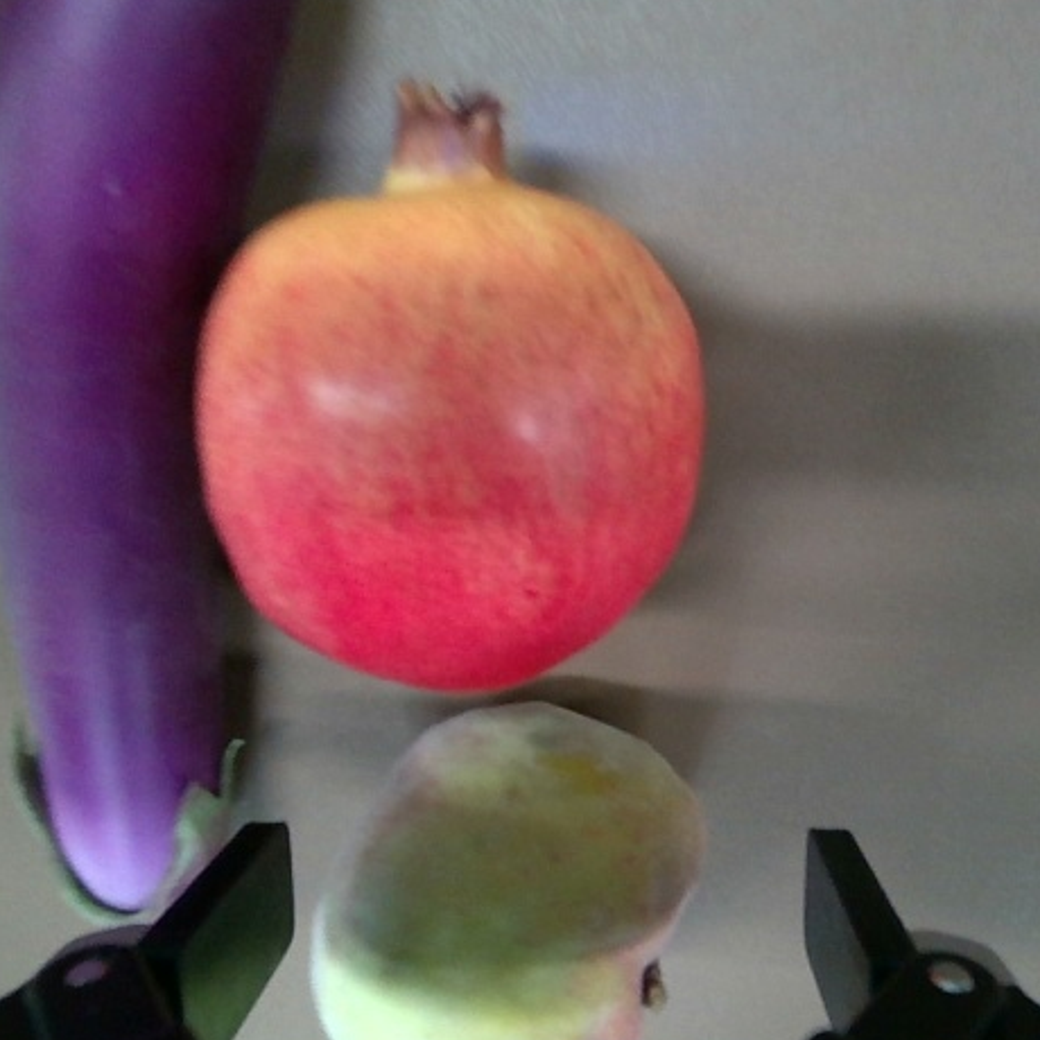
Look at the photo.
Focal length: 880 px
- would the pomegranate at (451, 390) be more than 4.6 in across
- No.
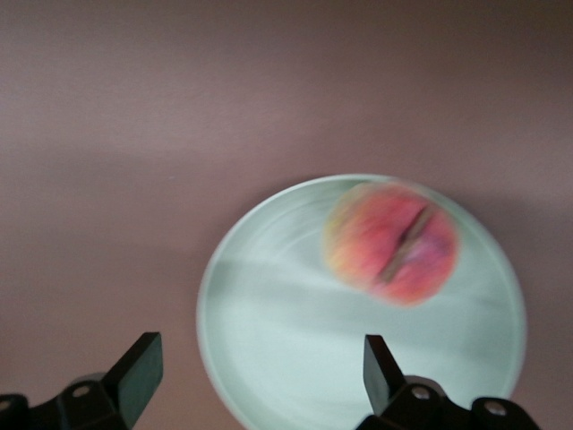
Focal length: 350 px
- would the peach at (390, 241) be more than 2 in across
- Yes.
